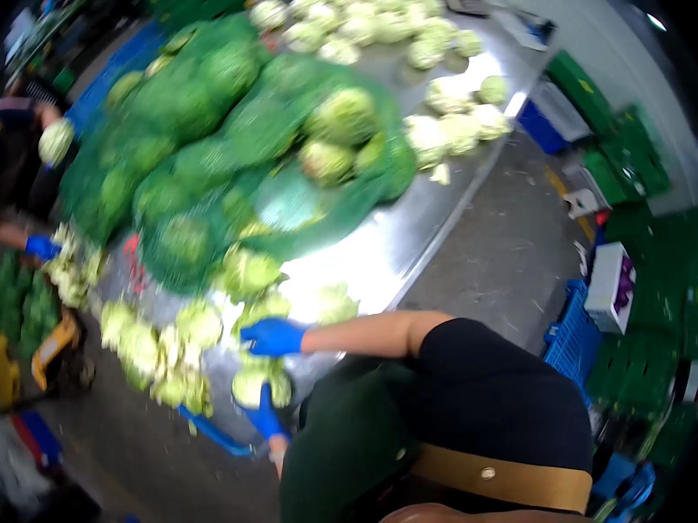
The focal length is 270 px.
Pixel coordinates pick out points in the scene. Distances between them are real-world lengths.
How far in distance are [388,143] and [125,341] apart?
849mm

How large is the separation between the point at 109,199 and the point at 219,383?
584mm

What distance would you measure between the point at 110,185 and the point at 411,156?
775 mm

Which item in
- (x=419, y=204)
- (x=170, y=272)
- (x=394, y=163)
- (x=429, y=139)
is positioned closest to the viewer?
(x=170, y=272)

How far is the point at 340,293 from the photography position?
626 mm

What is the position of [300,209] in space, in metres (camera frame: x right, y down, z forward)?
(-0.119, -0.128, 0.642)

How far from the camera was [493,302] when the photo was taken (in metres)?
1.566

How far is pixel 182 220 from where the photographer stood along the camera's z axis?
1.520 feet

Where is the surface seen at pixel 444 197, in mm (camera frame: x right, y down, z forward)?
(272, -182, 711)

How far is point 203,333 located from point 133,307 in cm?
24.6

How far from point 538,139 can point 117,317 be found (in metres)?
2.799

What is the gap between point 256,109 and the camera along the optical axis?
50.8cm

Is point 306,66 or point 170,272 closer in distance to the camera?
point 170,272

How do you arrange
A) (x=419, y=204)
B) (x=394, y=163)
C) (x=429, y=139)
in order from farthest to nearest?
1. (x=419, y=204)
2. (x=429, y=139)
3. (x=394, y=163)

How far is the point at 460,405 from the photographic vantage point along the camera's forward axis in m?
0.224

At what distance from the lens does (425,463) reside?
17.2cm

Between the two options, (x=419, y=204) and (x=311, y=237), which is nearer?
(x=311, y=237)

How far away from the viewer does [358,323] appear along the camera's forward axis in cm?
43.8

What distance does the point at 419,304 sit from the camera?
1.535 m

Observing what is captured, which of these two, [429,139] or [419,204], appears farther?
[419,204]

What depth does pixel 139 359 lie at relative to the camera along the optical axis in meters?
0.509

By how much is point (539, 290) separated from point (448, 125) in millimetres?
1611

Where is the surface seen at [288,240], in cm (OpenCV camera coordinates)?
(-13.2, -4.8, 58.3)
